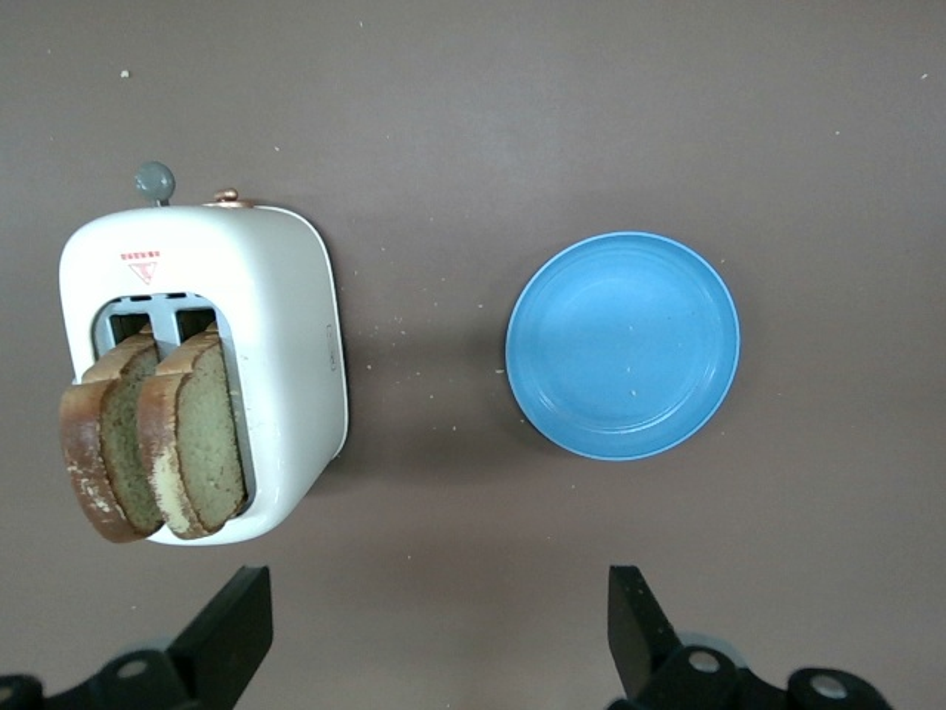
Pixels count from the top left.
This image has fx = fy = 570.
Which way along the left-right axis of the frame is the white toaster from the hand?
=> left
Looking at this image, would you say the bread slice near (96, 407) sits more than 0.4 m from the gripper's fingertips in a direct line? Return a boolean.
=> false
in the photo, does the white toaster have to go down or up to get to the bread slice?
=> down
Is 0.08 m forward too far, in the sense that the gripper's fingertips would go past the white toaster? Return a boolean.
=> false
